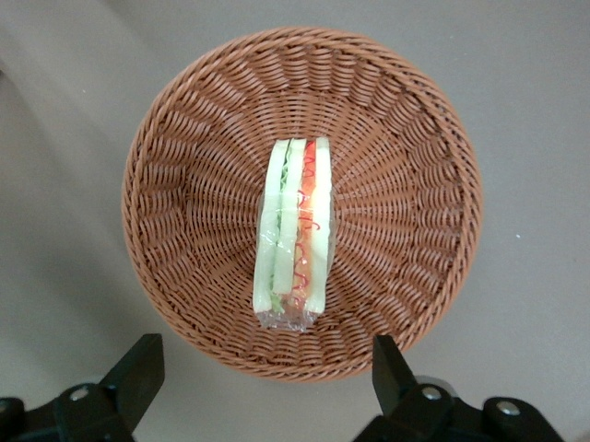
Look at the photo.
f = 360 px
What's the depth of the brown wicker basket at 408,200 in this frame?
Around 32.8 cm
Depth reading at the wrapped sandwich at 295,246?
Around 24.5 cm
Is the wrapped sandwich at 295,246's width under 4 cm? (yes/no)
No
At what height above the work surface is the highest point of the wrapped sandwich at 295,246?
Around 13.0 cm
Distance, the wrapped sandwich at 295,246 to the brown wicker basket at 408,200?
Around 13.8 cm
